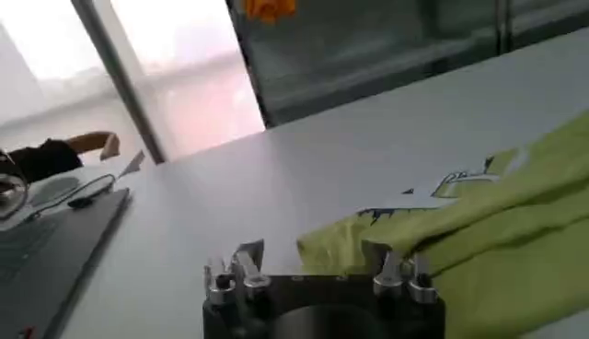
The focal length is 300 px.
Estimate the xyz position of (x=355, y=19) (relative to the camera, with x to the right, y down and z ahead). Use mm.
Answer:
(291, -741, 1462)

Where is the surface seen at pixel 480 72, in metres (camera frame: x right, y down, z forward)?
(0.395, -0.215, 0.642)

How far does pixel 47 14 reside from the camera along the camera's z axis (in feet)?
4.853

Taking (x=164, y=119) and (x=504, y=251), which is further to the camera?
(x=164, y=119)

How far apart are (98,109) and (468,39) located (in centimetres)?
188.3

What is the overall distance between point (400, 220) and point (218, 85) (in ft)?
5.215

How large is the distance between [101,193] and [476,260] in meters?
0.629

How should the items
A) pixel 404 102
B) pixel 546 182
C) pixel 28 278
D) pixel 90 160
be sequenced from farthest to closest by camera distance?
pixel 90 160, pixel 404 102, pixel 28 278, pixel 546 182

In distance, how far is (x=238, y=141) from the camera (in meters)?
0.668

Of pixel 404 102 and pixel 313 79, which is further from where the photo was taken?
pixel 313 79

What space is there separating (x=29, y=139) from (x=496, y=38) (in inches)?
92.77

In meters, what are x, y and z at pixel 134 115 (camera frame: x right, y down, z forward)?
(-0.904, -0.323, 1.699)

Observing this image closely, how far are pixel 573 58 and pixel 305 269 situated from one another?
657 millimetres

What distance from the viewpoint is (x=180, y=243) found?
37.7 cm

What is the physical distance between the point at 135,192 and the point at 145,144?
1.348m

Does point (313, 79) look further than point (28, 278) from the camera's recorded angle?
Yes

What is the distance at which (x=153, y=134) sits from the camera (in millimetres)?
1764

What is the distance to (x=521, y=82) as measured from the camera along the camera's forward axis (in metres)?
0.531

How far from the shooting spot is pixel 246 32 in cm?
140.5

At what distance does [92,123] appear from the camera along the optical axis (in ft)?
5.627

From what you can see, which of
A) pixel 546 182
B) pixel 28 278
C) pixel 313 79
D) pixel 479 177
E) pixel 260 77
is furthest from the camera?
pixel 260 77

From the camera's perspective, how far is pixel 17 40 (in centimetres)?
150.4

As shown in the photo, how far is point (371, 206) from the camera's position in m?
0.337
